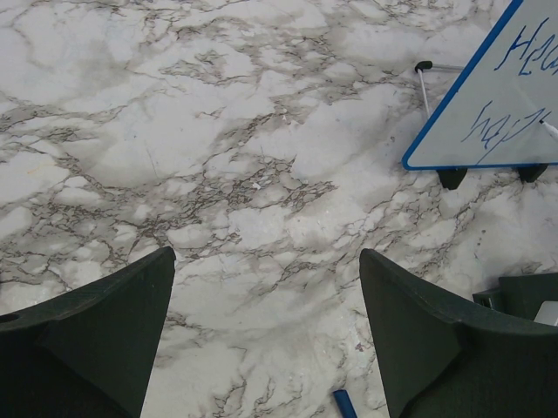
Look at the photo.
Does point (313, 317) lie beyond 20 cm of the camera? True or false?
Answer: true
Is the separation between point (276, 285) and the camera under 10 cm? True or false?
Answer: false
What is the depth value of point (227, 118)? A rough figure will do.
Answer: approximately 36 cm
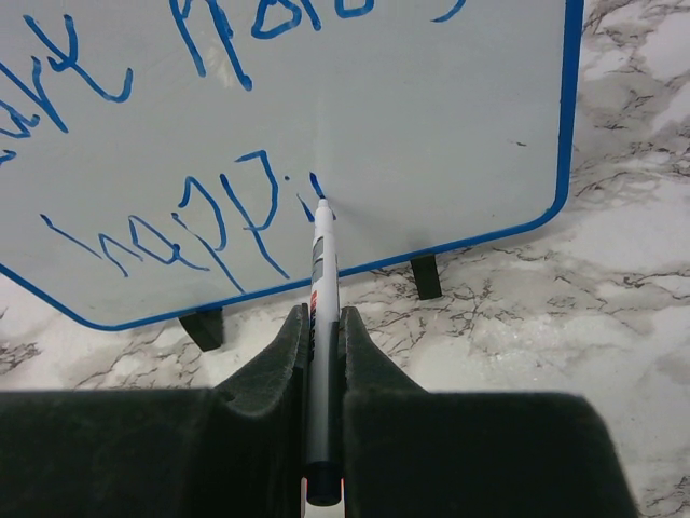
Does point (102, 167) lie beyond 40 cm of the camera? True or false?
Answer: false
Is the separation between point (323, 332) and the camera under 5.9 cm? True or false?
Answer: false
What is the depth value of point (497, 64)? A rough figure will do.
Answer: approximately 15 cm
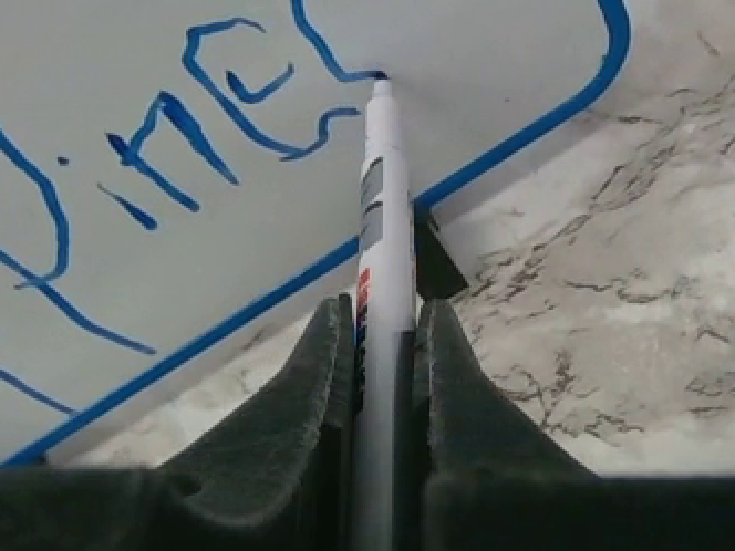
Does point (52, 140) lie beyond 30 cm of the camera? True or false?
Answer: false
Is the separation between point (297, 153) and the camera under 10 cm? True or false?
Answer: false
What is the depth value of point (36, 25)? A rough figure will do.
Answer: approximately 18 cm
